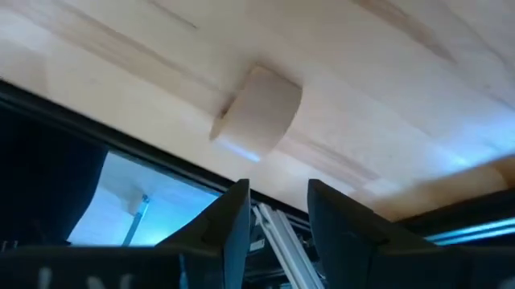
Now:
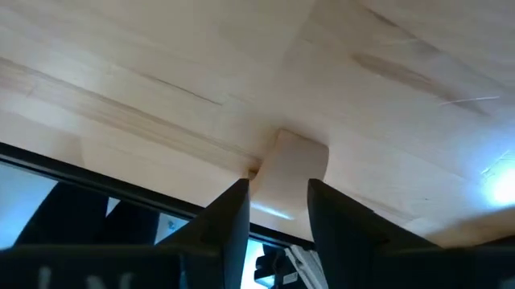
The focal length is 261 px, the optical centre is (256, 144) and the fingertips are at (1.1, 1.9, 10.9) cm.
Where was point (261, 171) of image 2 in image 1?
[231, 110]
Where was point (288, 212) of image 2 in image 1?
[254, 152]
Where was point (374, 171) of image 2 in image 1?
[344, 121]
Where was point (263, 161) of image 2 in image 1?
[235, 100]
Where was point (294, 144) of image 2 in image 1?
[268, 83]
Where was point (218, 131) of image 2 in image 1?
[192, 61]
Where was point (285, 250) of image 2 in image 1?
[253, 208]
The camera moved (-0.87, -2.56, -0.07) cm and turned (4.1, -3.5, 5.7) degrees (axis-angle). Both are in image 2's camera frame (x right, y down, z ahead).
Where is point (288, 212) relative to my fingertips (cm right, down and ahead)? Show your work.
Match in image 1: (254, 152)
Lens distortion: small
Corrected for the turn = (254, 152) rotated by (-4.1, 3.5, -5.7) degrees = (272, 170)
Parallax in y = 170 - 212 = -42 px
Pixels from centre = 170 - 144 = 26 px
Depth = (focal length * move down - pixels from centre * move ahead) / parallax = (261 * (-2.56) - 26 * (-0.07)) / (-42) = (-668.16 - (-1.82)) / (-42) = -666.34 / (-42) = 15.9 cm
Right of the camera = (x - centre x) * depth / focal length = (288 - 256) * 15.9 / 261 = 1.9 cm
Down from the camera = (y - centre y) * depth / focal length = (212 - 144) * 15.9 / 261 = 4.1 cm
Offset = (right, down, depth) - fingertips = (1.9, 4.1, 15.9) - (1.1, 1.9, 10.9) = (0.8, 2.2, 5.0) cm
Would closing now pinch that exact spot? no
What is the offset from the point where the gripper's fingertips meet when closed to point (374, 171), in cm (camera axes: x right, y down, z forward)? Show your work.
Match in image 1: (344, 121)
Lens distortion: small
Corrected for the turn = (344, 121) rotated by (-4.1, 3.5, -5.7) degrees = (360, 130)
Parallax in y = 130 - 171 = -41 px
Pixels from centre = 130 - 144 = -14 px
Depth = (focal length * move down - pixels from centre * move ahead) / parallax = (261 * (-2.56) - (-14) * (-0.07)) / (-41) = (-668.16 - 0.98) / (-41) = -669.14 / (-41) = 16.3 cm
Right of the camera = (x - centre x) * depth / focal length = (374 - 256) * 16.3 / 261 = 7.4 cm
Down from the camera = (y - centre y) * depth / focal length = (171 - 144) * 16.3 / 261 = 1.7 cm
Offset = (right, down, depth) - fingertips = (7.4, 1.7, 16.3) - (1.1, 1.9, 10.9) = (6.3, -0.2, 5.4) cm
Would closing now pinch that exact spot? no
